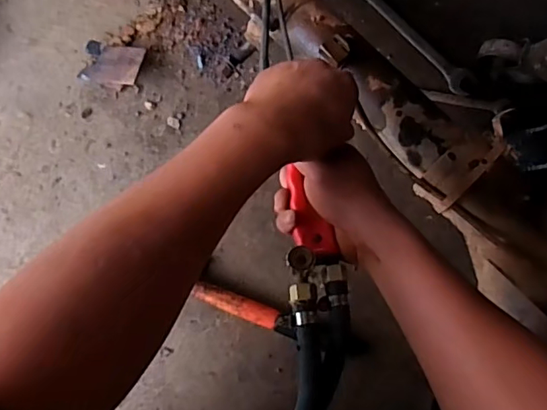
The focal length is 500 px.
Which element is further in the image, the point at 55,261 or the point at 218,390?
the point at 218,390

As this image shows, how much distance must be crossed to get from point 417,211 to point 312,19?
312 mm

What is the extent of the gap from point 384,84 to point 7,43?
61.0 centimetres

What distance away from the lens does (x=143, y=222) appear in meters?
0.31

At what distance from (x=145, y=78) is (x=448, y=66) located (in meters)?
0.46

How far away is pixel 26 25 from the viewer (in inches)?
31.91

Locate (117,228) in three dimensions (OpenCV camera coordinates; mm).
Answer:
(-87, 12, 303)

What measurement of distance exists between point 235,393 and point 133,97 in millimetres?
451

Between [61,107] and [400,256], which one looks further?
[61,107]

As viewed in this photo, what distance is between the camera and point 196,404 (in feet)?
2.38

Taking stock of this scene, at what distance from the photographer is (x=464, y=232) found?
54.2 centimetres

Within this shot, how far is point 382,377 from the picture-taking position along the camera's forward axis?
67.0cm

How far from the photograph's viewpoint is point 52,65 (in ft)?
2.61

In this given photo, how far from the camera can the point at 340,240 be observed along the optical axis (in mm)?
420

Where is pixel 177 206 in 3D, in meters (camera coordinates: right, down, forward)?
(-0.057, 0.000, 0.314)

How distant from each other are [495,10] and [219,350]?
2.121ft

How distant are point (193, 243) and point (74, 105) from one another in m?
0.55

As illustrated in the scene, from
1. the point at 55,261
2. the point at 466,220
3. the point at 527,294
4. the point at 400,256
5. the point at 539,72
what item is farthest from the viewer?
the point at 539,72

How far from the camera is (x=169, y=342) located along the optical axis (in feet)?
2.43

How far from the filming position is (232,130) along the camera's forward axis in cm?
34.4

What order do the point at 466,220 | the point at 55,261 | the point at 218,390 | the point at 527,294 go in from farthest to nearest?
the point at 218,390 > the point at 466,220 > the point at 527,294 > the point at 55,261

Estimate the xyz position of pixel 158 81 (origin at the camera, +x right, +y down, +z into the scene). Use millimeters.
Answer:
(-174, -192, 778)

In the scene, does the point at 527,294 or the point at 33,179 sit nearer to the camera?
the point at 527,294
